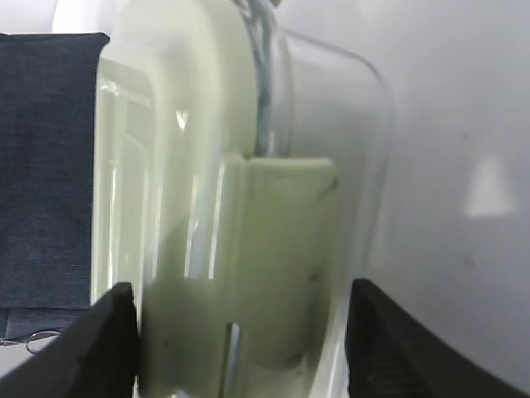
Query: What is the current distance between the fingertips and the lunch box at [251, 220], in centimetres?
Result: The fingertips are 4.5 centimeters from the lunch box at [251, 220].
